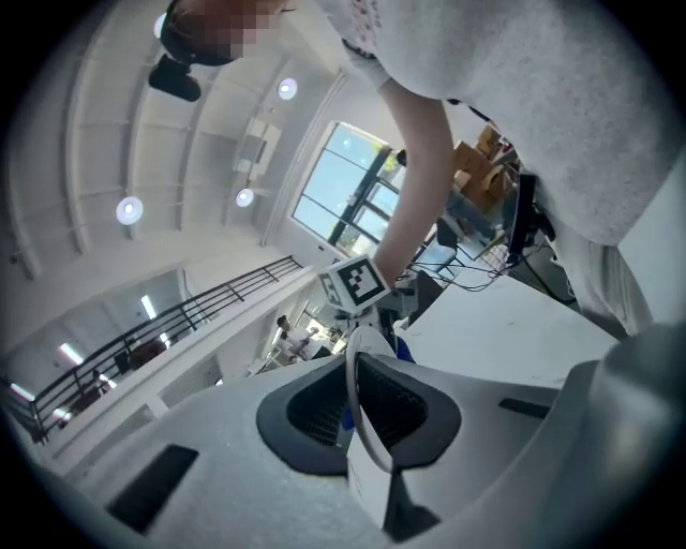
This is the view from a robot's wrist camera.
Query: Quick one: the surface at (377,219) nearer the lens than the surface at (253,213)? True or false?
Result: True
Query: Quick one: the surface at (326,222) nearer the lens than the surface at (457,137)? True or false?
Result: False
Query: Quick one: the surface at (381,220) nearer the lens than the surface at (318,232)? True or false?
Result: True
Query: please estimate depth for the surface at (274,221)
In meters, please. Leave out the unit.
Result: 5.34
